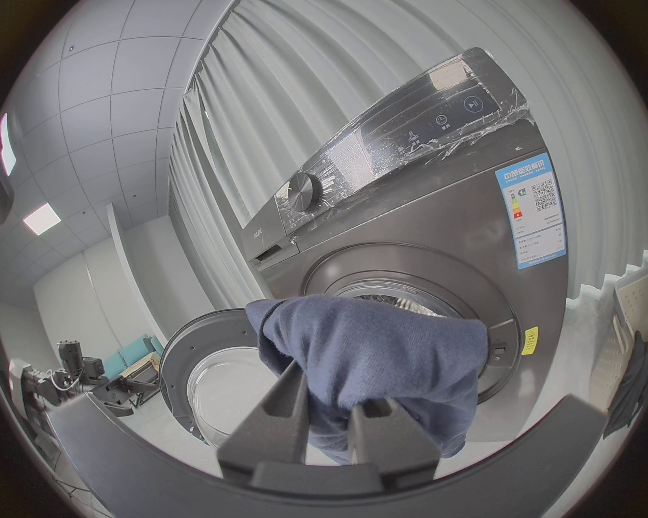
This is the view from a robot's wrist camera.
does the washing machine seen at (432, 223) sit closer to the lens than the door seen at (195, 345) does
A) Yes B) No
A)
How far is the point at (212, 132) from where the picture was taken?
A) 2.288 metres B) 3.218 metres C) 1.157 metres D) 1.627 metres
C)
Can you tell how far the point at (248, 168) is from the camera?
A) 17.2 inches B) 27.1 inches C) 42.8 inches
C)
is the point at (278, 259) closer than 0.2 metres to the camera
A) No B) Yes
A)
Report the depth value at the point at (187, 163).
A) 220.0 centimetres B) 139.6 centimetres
B)
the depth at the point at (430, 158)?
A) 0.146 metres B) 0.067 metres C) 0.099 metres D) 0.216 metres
A)
